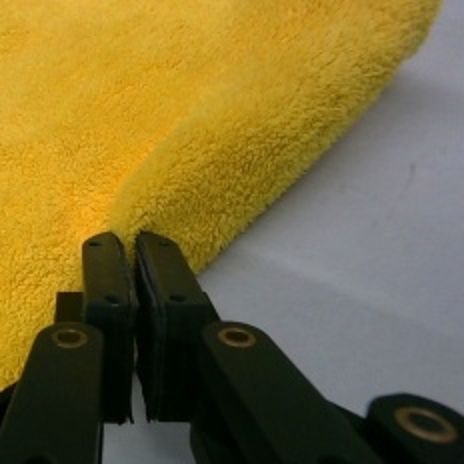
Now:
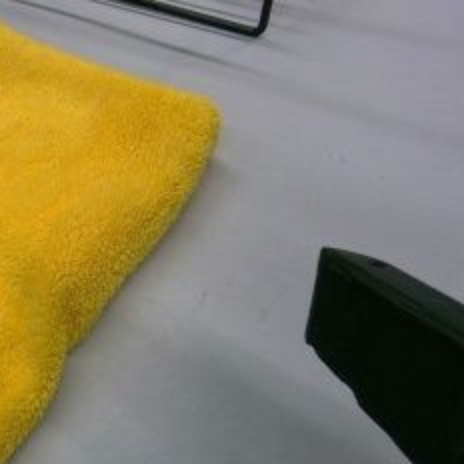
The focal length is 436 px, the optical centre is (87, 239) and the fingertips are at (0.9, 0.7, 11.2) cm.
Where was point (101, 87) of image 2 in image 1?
out of view
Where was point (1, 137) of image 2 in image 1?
[116, 30]
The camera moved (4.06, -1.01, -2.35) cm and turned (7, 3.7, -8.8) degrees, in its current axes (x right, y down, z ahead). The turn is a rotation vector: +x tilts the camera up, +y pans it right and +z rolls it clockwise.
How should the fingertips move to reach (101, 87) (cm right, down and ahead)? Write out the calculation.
In image 1: out of view, so can't triangulate
Estimated depth ≈ 17.8 cm
Right of the camera = (x - centre x) × depth / focal length = (101 - 87) × 17.8 / 436 = 0.6 cm
Down from the camera = (y - centre y) × depth / focal length = (87 - 239) × 17.8 / 436 = -6.2 cm
From the fingertips = (right, down, depth) - fingertips = (0.6, -6.2, 17.8) - (0.9, 0.7, 11.2) = (-0.3, -6.9, 6.6) cm
Would closing now pinch that exact spot? no
